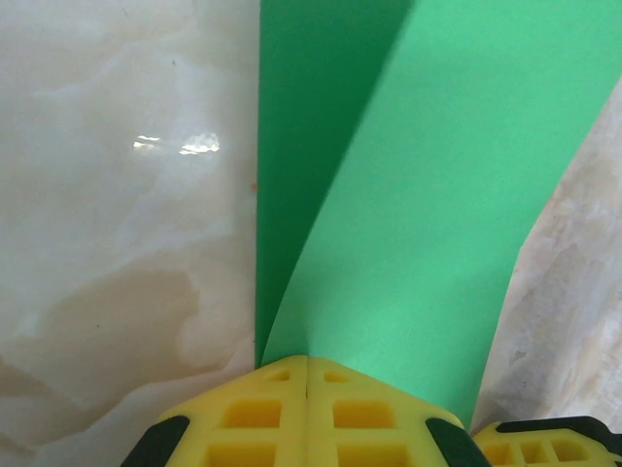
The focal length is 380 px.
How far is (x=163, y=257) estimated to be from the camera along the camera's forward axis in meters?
0.069

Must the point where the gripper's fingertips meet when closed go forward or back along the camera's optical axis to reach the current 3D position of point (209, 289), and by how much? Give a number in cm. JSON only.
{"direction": "back", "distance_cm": 1.9}

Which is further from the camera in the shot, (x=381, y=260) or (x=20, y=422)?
(x=381, y=260)

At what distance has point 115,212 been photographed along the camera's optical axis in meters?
0.062

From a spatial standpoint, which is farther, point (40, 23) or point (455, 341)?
point (455, 341)

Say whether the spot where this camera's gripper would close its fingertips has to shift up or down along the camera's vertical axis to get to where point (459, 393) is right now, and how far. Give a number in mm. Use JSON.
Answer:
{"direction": "down", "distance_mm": 24}

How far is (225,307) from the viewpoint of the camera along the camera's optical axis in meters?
0.078

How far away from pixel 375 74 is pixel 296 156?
0.026m

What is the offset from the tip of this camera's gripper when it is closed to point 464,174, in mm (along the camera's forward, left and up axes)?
(14, -44, 52)

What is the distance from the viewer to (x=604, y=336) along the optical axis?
0.225m

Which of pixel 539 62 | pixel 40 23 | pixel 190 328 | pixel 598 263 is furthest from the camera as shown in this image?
pixel 598 263

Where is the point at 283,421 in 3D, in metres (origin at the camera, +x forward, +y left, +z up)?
(0.063, 0.004, -0.030)

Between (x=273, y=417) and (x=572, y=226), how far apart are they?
0.155 m

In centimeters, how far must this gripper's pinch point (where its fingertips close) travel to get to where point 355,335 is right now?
1.6

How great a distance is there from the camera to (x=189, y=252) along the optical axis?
0.071 meters

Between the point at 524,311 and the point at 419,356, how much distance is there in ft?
0.218

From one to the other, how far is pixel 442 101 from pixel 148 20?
70 mm

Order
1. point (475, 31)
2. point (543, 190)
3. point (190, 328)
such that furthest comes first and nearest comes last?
1. point (543, 190)
2. point (475, 31)
3. point (190, 328)

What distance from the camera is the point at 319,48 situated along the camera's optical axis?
0.239 feet

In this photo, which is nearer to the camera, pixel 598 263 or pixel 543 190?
pixel 543 190

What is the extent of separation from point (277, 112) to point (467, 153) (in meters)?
0.061

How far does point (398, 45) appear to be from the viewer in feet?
0.274

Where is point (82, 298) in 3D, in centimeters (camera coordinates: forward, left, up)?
(6.3, 3.7, -1.0)

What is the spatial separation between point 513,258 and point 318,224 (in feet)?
0.303

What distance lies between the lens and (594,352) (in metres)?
0.222

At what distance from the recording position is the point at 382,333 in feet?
0.347

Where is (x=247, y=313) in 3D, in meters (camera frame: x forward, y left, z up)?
(0.082, 0.012, -0.016)
